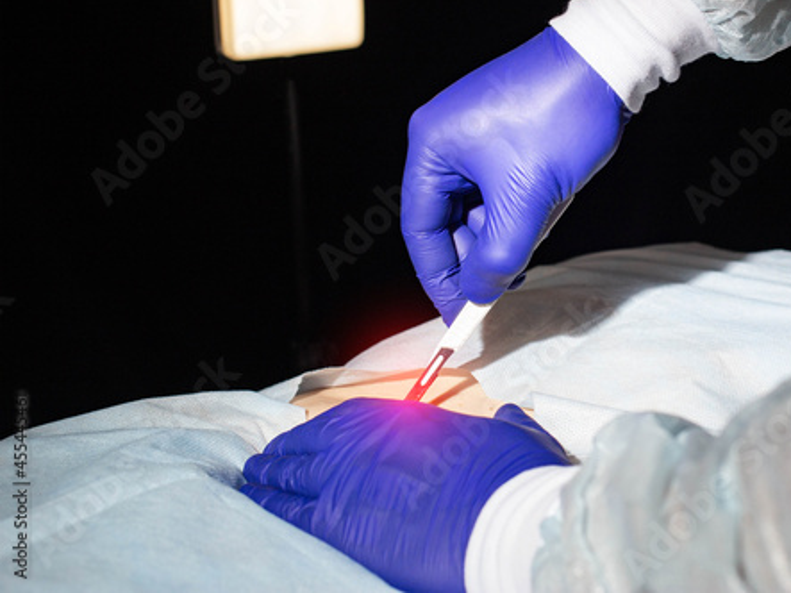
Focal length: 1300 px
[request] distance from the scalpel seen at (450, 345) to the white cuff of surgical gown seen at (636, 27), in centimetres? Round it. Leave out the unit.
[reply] 18
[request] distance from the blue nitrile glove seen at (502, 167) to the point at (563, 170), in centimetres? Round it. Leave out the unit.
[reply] 3
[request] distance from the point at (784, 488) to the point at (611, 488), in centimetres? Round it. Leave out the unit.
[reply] 6
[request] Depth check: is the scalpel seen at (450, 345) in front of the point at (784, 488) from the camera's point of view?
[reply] no
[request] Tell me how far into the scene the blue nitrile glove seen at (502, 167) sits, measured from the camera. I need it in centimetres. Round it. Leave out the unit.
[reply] 63
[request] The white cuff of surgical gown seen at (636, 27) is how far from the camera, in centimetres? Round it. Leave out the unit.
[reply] 62
